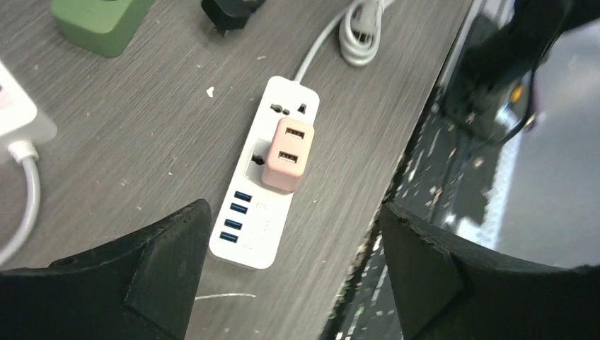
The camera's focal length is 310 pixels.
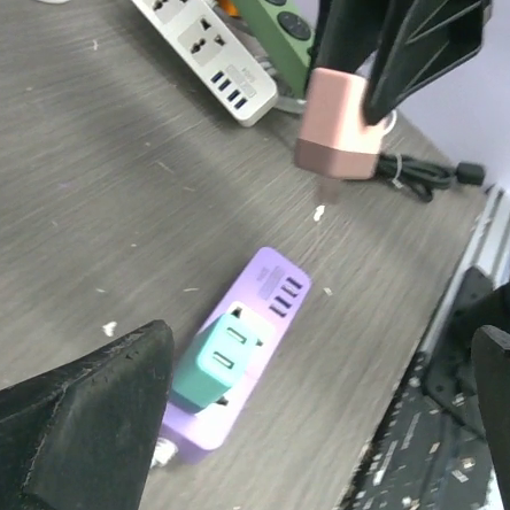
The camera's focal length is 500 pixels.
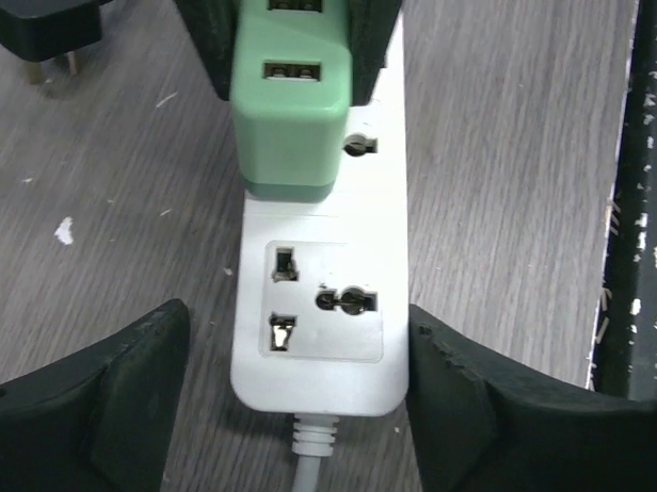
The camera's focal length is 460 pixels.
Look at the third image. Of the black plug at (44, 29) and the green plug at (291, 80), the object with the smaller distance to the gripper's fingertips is the green plug.
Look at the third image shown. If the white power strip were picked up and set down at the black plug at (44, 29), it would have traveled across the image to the left.
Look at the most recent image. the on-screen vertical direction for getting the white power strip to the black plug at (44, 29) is up
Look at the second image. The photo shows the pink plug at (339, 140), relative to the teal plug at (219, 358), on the right.
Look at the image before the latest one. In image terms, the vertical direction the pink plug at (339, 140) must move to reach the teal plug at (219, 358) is down.
